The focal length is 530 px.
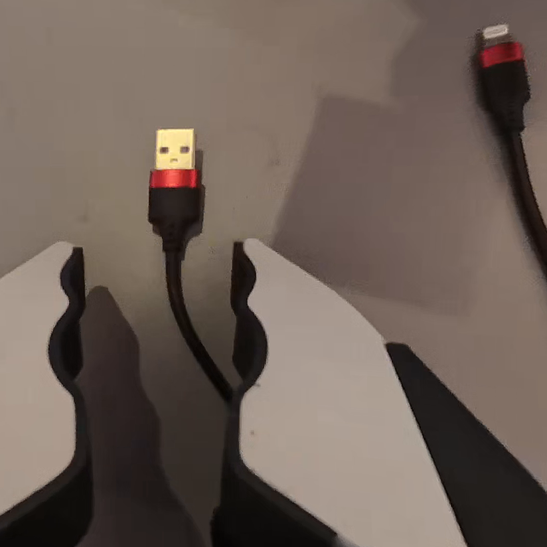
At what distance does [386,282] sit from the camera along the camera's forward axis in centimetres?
15.5

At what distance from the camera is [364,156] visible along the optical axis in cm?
16.6

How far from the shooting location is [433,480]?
75mm

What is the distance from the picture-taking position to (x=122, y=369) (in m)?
0.145

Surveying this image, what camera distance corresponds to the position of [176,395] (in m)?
0.144

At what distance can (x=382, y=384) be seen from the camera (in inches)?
3.51

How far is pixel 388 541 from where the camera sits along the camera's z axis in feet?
0.216

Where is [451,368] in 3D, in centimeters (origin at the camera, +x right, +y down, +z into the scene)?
(4.3, 2.5, 14.9)

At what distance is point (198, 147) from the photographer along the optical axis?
0.165 meters

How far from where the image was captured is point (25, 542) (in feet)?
0.201
